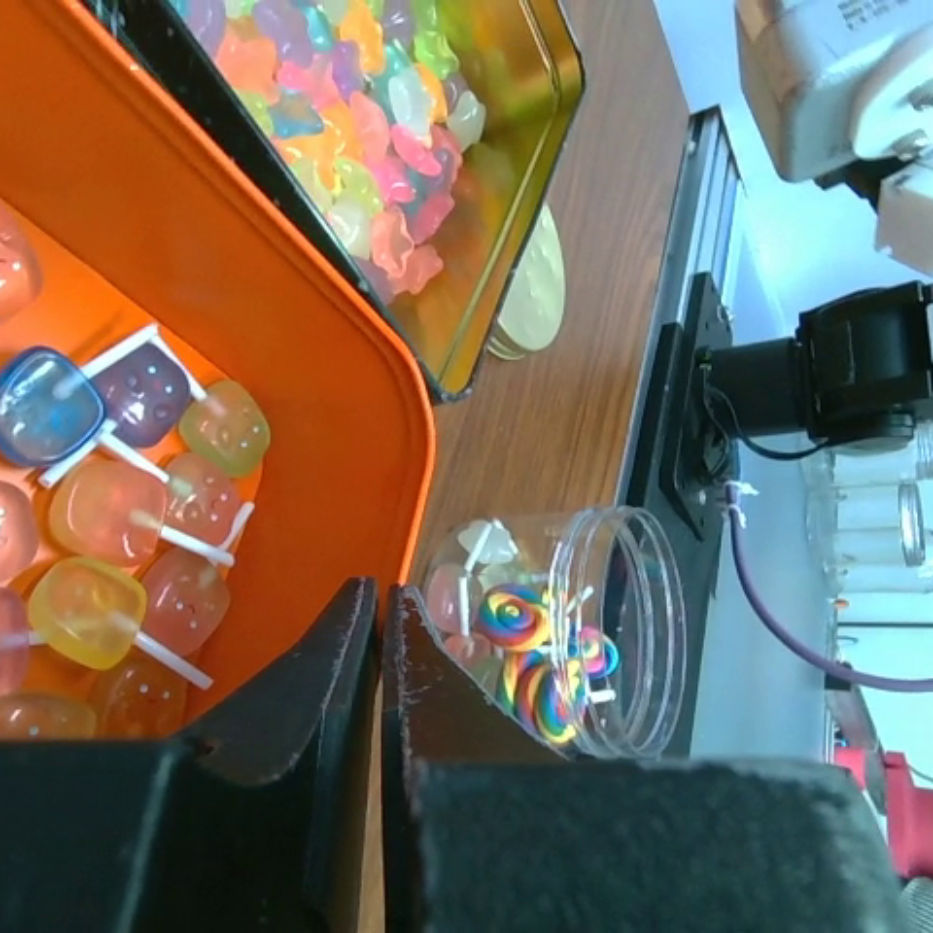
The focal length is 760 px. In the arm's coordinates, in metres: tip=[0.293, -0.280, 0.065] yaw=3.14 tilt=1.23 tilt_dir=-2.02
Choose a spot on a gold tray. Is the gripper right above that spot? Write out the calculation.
Gold tray: at (354, 117)
Spot straight below the gripper: (246, 598)
Error right in the picture: about 0.033 m
Error up in the picture: about 0.141 m
Picture right, in the arm's axes = (cos(yaw), sin(yaw)) = (cos(3.14), sin(3.14)) = (-1.000, 0.002)
Picture up, in the arm's axes = (-sin(yaw), cos(yaw)) = (-0.002, -1.000)
Move = error right * picture right + error up * picture up = 0.033 * (-1.000, 0.002) + 0.141 * (-0.002, -1.000) = (-0.033, -0.141) m
Goal = tip + move = (0.293, -0.280) + (-0.033, -0.141) = (0.260, -0.421) m
Distance to move = sqrt((-0.033)^2 + (-0.141)^2) = 0.145 m
Lined up (within 0.02 m)? 0.145 >= 0.02, so no
